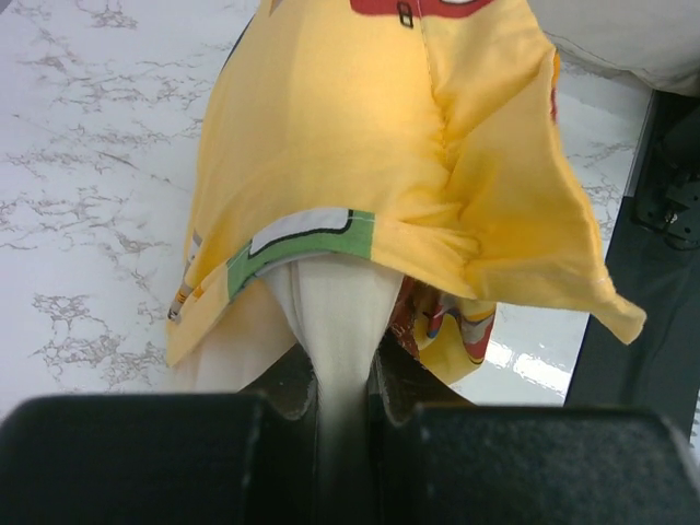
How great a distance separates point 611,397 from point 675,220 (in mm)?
198

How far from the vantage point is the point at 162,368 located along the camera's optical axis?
0.377 meters

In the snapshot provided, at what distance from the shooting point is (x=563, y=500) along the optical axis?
0.108 feet

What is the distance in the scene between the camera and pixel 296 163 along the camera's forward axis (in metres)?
0.114

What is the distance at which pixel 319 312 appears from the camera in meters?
0.097

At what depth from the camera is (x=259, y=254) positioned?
107 millimetres

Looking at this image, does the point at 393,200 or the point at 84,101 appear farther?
the point at 84,101

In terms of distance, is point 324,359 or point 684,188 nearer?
point 324,359

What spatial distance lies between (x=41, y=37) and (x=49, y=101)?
0.083m

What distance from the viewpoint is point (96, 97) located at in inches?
17.63

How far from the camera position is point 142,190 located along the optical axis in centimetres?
42.2

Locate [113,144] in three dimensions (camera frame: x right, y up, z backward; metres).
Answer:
(-0.248, 0.122, -0.434)

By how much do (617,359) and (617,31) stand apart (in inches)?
12.62

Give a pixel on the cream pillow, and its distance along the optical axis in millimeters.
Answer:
(339, 312), 96 millimeters

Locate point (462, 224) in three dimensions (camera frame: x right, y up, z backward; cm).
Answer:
(2.9, 1.1, -11.9)

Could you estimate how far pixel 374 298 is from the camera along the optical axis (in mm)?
98

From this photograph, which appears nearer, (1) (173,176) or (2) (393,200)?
(2) (393,200)

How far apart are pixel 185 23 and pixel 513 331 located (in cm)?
48.6
